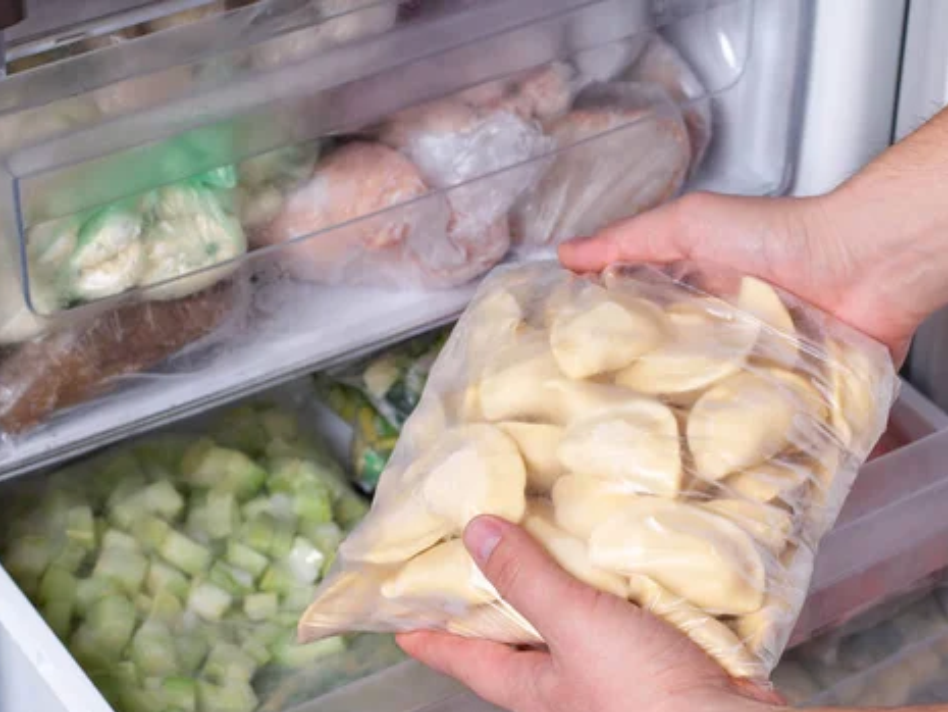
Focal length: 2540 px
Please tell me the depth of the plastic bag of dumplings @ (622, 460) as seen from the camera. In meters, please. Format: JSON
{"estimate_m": 1.121}
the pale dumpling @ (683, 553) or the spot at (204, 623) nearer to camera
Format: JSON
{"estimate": "pale dumpling @ (683, 553)"}
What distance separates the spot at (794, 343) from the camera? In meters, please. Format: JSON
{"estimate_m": 1.192}
